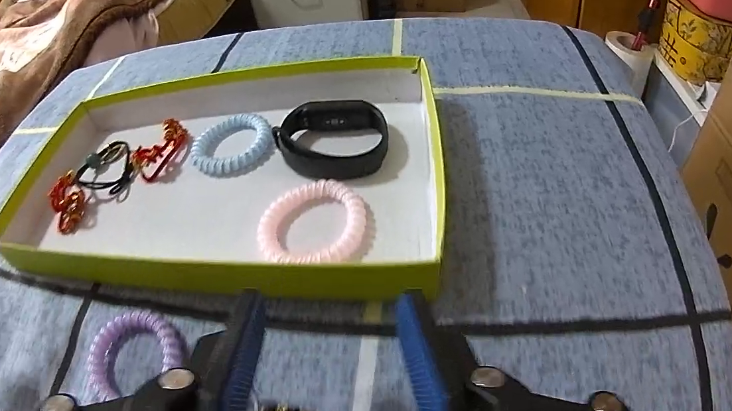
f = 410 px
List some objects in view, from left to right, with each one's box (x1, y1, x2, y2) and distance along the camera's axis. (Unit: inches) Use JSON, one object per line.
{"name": "red string bracelet", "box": [48, 170, 86, 234], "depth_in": 9.3}
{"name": "black cord bracelet", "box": [74, 141, 135, 196], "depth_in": 10.5}
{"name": "purple spiral hair tie", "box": [88, 311, 186, 402], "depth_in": 6.4}
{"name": "red string bracelet", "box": [132, 118, 190, 182], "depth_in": 10.4}
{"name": "light blue hair tie", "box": [190, 113, 273, 177], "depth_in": 9.5}
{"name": "pink spiral hair tie", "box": [257, 180, 367, 264], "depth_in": 7.4}
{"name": "black fitness band", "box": [273, 100, 388, 180], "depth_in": 9.4}

